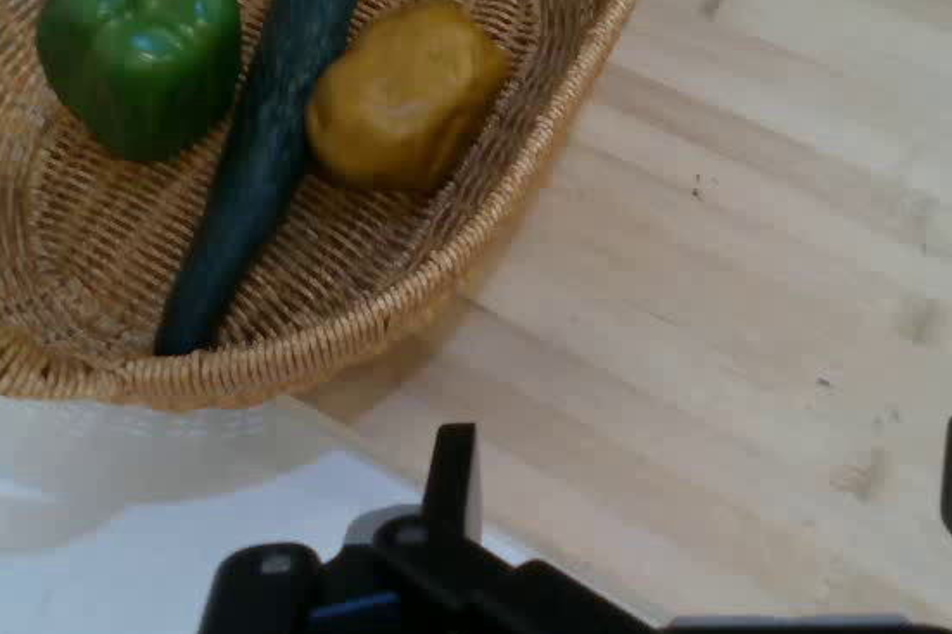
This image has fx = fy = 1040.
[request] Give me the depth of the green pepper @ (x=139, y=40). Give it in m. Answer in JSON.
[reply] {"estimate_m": 0.386}
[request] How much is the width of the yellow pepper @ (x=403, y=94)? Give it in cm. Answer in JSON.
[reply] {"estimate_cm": 8.6}
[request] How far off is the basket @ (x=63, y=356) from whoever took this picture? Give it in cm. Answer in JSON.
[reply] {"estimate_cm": 34.2}
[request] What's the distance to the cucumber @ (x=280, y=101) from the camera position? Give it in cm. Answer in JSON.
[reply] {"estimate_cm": 42.3}
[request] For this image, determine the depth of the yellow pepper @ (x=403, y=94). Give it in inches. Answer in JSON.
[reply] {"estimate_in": 16.0}
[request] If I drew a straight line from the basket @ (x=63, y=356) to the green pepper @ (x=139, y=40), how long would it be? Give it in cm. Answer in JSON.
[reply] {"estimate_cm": 12.1}
